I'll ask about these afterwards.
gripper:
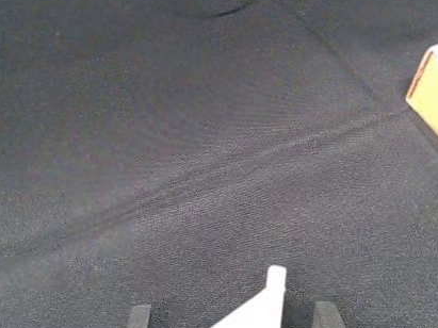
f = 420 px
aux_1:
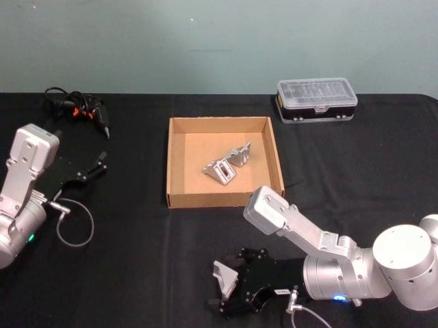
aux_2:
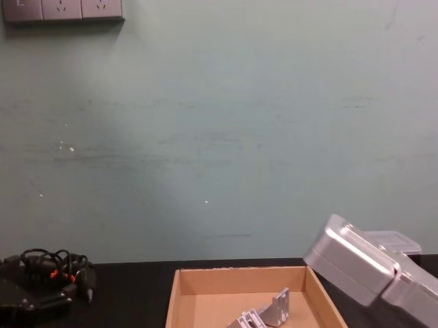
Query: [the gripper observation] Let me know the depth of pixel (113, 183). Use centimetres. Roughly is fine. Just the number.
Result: 23
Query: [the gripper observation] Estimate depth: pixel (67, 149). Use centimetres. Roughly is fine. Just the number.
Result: 25
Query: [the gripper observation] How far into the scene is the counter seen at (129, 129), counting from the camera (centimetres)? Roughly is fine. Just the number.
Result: 26
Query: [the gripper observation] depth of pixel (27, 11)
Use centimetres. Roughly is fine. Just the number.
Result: 32
